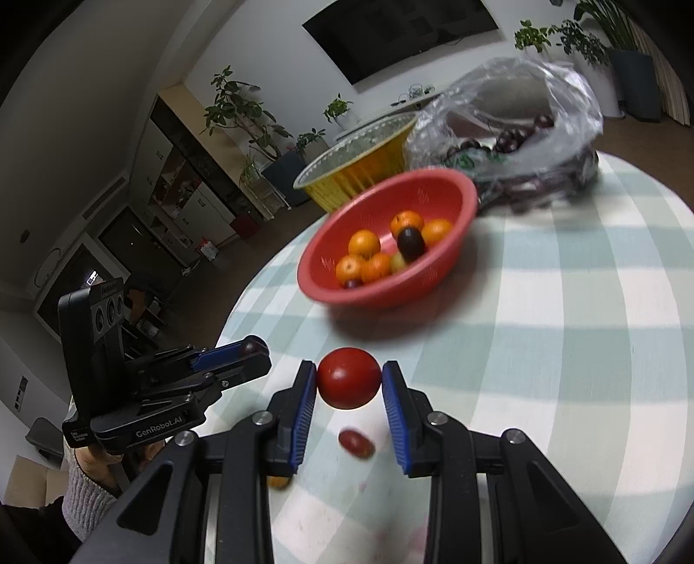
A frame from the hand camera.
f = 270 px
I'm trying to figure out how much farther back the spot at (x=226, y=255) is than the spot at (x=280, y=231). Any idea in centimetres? 82 cm
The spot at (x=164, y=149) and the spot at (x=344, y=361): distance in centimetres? 412 cm
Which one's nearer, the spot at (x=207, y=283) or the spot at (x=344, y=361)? the spot at (x=344, y=361)
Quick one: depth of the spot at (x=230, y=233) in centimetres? 360 cm
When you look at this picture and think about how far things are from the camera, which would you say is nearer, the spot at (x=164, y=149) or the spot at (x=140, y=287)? the spot at (x=164, y=149)
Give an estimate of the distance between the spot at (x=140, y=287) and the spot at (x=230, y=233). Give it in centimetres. 167 cm
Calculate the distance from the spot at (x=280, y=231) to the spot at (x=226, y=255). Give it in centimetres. 127 cm
